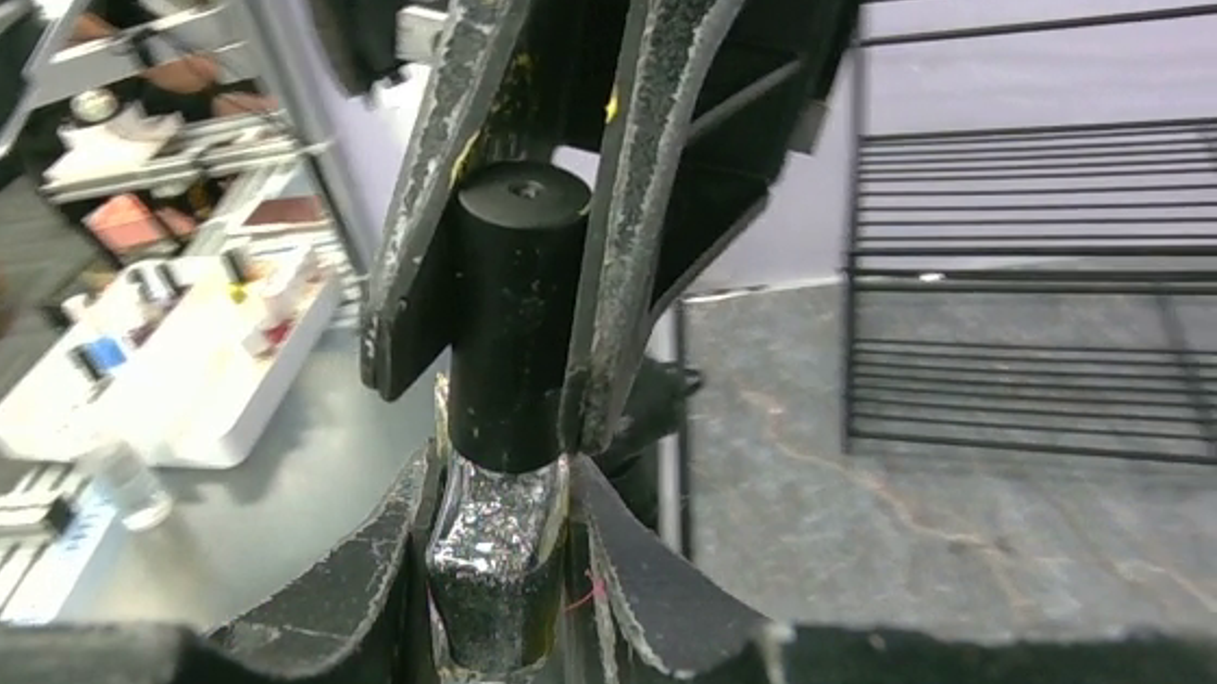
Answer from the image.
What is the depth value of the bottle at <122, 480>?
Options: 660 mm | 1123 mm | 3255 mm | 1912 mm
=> 660 mm
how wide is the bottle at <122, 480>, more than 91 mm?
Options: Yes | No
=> No
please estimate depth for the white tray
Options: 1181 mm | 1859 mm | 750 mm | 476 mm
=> 750 mm
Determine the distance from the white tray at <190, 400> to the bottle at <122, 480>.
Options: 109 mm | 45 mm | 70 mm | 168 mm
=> 109 mm
